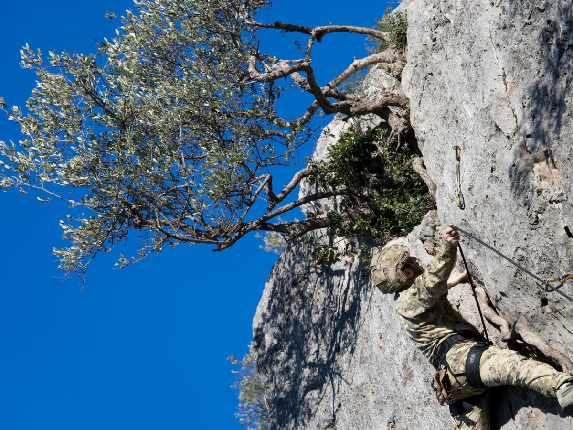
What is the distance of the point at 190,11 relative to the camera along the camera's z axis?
13188 mm

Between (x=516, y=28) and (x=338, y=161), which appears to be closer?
(x=516, y=28)

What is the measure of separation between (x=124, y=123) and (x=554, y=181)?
27.6 ft

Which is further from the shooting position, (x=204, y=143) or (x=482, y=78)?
(x=204, y=143)

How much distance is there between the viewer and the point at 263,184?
11369 millimetres

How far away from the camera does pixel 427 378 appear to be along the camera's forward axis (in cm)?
981

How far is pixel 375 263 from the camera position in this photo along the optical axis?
8.24m

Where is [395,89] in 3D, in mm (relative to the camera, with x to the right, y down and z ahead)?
(2542, -2946, 13074)

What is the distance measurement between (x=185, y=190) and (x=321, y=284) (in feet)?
15.4

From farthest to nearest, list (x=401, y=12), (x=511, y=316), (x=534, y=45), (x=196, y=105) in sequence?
(x=401, y=12) > (x=196, y=105) > (x=511, y=316) > (x=534, y=45)

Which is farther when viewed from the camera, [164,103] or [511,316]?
[164,103]

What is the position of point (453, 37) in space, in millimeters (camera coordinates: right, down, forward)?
(2719, -2891, 9084)

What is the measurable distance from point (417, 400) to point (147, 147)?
23.3 ft

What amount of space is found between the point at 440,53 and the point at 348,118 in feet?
12.8

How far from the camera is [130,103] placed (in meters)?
11.8

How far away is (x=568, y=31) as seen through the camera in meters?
6.40

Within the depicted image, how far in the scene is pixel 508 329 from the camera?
8.18 metres

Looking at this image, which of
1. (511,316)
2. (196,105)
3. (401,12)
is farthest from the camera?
(401,12)

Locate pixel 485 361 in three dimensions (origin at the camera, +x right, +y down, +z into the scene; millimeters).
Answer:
(2596, 1906, 7296)

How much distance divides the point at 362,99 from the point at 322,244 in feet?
12.2

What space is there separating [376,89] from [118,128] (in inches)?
248

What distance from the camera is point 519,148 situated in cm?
735

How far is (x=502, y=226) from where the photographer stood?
7846 mm
